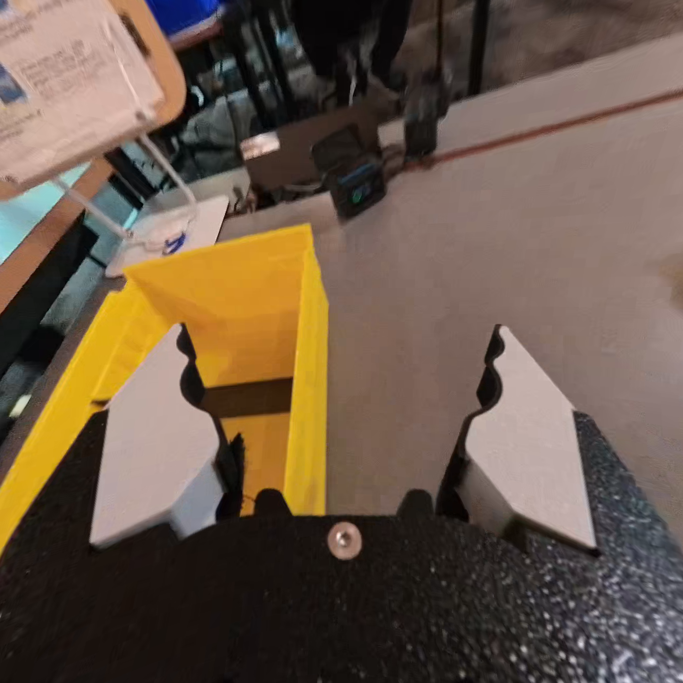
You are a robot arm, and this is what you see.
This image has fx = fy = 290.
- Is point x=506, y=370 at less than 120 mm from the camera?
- yep
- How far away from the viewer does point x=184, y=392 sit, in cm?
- 8.7 cm
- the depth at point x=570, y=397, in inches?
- 8.9 in
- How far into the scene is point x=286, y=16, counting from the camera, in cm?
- 298.6 cm
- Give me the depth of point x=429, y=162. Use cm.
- 43.1 cm
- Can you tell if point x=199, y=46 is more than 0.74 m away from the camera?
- yep
